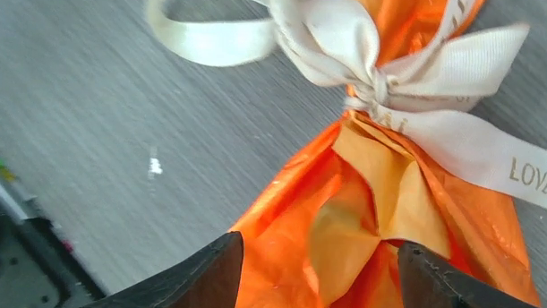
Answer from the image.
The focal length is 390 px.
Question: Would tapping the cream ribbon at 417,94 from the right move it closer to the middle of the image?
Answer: yes

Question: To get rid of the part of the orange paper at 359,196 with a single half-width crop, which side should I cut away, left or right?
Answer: right

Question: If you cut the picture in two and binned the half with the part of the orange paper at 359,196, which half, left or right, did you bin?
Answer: right

